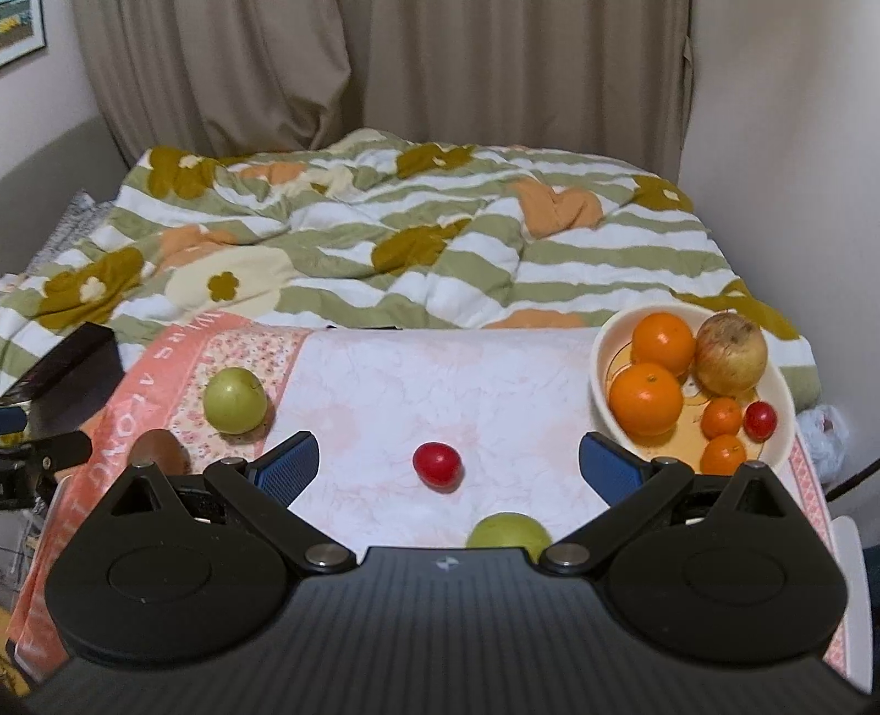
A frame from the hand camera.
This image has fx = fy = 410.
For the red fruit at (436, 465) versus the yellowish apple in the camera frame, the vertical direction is down.
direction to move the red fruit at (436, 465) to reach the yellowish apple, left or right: right
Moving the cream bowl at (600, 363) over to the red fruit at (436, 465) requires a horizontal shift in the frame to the left.
